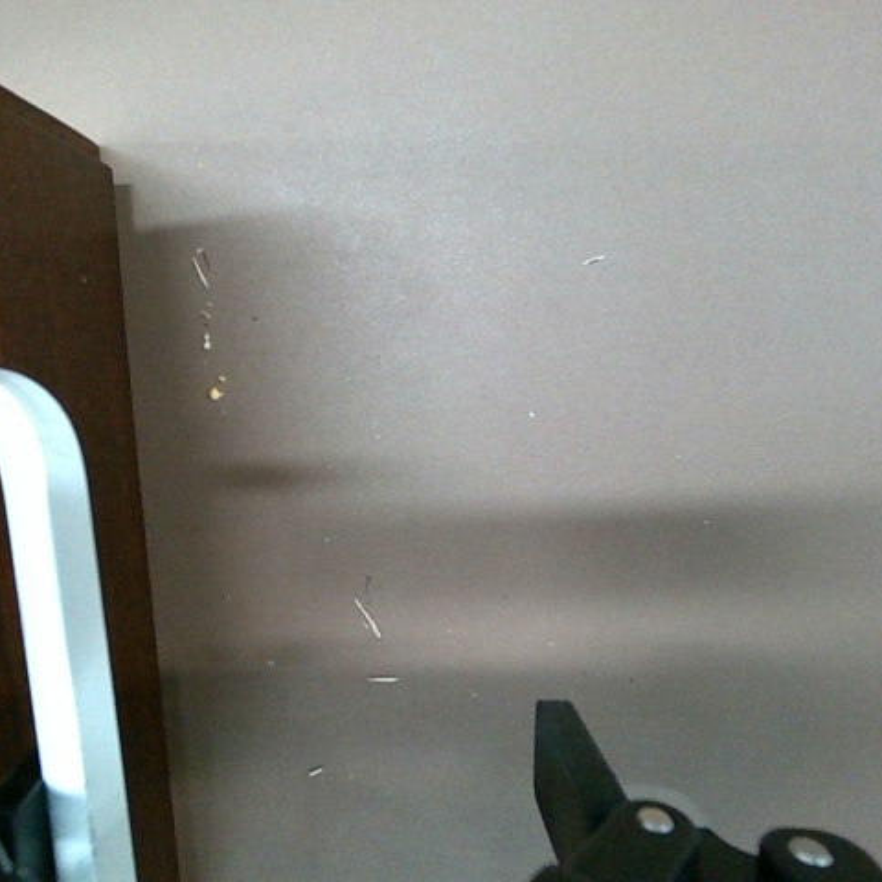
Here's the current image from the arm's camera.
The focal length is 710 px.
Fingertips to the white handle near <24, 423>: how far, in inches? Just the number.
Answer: 3.8
